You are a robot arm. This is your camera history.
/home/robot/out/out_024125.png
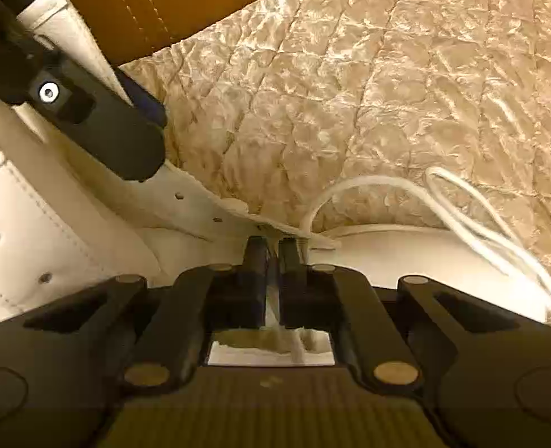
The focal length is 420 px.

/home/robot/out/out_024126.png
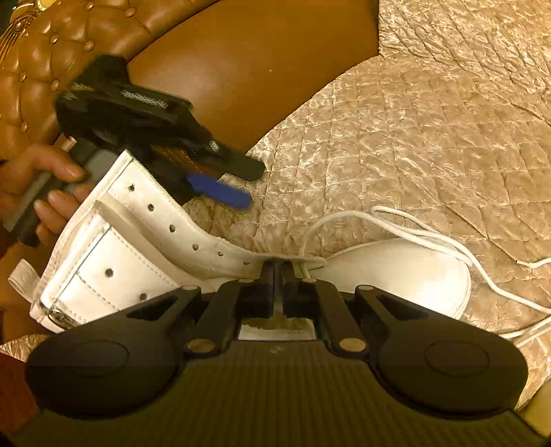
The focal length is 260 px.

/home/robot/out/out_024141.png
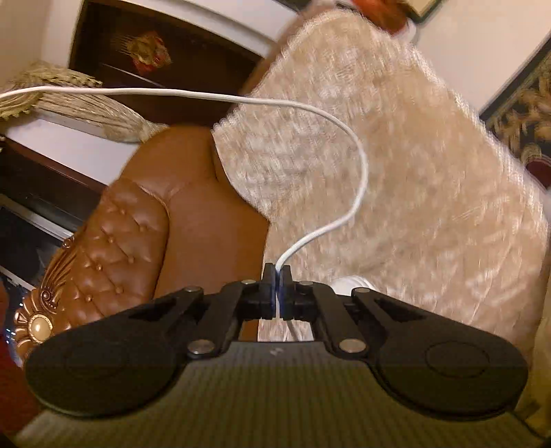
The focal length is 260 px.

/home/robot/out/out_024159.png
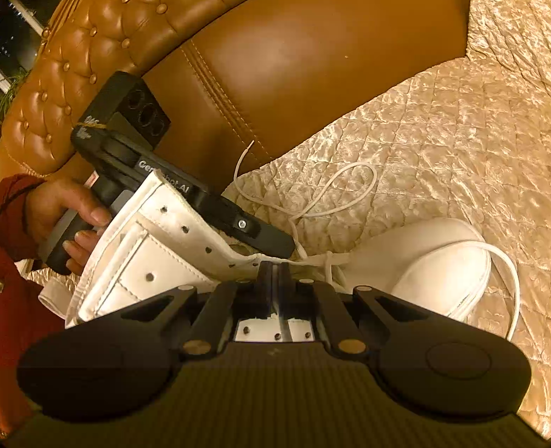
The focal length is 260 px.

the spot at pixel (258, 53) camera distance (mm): 355
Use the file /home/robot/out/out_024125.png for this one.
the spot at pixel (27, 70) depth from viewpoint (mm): 100
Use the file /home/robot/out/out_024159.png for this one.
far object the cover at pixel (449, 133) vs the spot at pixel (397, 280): cover at pixel (449, 133)
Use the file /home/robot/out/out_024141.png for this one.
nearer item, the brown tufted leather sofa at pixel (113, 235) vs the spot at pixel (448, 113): spot at pixel (448, 113)
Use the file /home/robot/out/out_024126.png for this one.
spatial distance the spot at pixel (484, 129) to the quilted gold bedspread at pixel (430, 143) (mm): 90
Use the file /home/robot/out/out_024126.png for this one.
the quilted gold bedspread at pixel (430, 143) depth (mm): 273
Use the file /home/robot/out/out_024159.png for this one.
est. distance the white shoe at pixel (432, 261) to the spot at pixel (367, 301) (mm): 118
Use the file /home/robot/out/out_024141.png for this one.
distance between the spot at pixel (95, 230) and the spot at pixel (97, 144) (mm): 1298
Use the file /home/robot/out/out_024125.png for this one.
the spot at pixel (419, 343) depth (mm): 78
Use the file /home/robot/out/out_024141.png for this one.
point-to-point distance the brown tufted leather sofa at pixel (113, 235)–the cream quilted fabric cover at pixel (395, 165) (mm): 713
